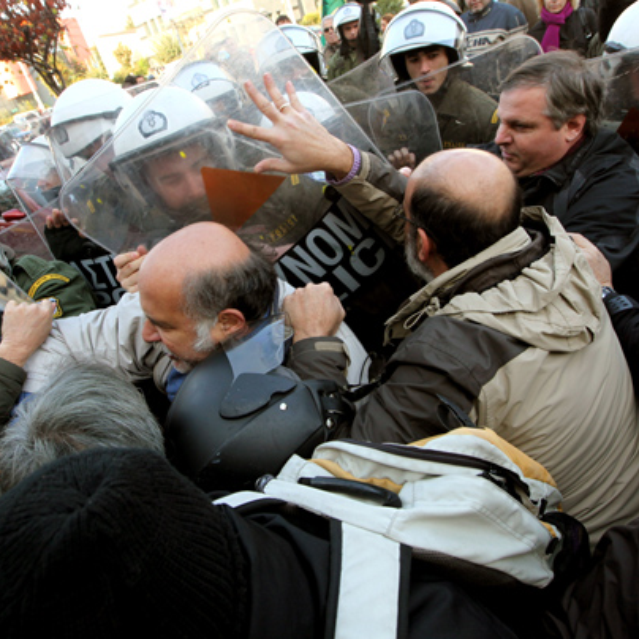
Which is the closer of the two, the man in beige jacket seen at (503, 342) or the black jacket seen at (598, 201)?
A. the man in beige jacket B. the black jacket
A
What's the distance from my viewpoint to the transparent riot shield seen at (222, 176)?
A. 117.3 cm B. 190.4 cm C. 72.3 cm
A
